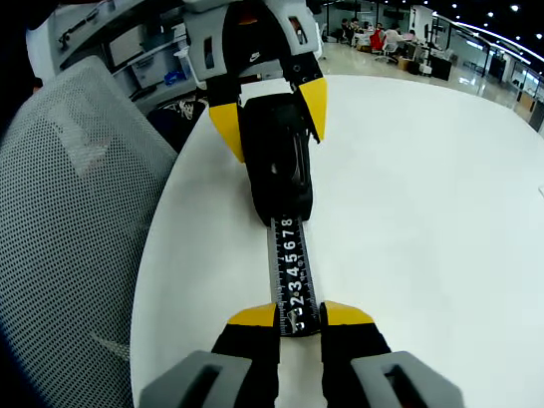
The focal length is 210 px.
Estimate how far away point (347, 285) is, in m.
0.134
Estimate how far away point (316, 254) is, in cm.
15.1
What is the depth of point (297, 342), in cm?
10.9
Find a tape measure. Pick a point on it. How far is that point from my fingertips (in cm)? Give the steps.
Where the fingertips would meet: at (308, 301), depth ≈ 12.5 cm
Tape measure: at (297, 304), depth ≈ 11.4 cm
Forward = object depth - fingertip depth = 11.4 - 12.5 = -1.1 cm
Right of the fingertips ≈ -0.7 cm
Down from the fingertips ≈ -0.3 cm
Total distance = sqrt(forward^2 + right^2 + down^2) = sqrt((-1.1)^2 + (-0.7)^2 + (-0.3)^2) = 1.3 cm
